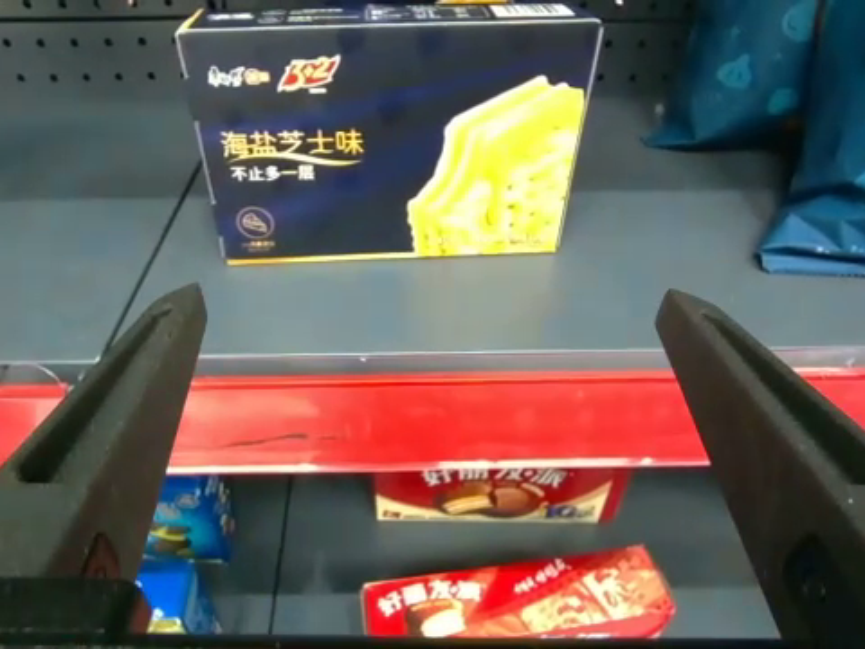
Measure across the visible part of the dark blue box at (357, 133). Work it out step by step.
Physical size ~ 15.7 cm
Edges: (199, 139), (582, 125)
Size in the image = sqrt((582 - 199)**2 + (139 - 125)**2) = 383 px
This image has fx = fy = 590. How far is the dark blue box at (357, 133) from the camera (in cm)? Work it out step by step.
Depth = focal length * physical size / size in the image = 590 * 15.7 / 383 = 24.2 cm
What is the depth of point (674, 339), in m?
0.12
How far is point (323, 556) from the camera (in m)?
0.59
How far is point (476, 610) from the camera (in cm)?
45.0
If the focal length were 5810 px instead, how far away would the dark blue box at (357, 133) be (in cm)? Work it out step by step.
Depth = focal length * physical size / size in the image = 5810 * 15.7 / 383 = 238.2 cm
